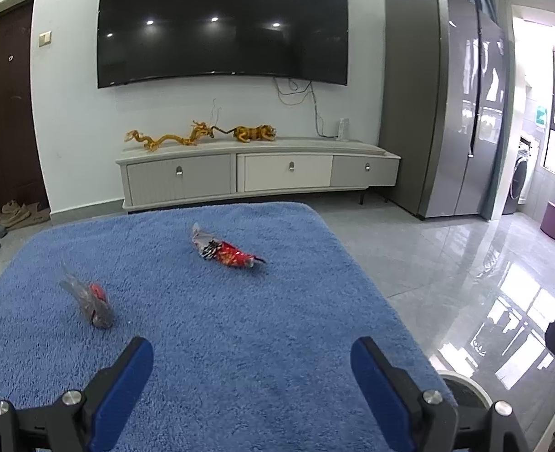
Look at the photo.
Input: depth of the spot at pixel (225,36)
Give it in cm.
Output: about 134.4 centimetres
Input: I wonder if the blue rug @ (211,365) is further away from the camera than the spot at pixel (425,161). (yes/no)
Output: no
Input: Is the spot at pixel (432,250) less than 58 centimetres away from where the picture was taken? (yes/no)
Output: no
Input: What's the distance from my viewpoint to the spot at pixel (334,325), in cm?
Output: about 28.0 centimetres
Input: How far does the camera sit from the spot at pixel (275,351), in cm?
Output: about 24.5 centimetres
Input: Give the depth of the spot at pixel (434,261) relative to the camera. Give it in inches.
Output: about 52.6 inches
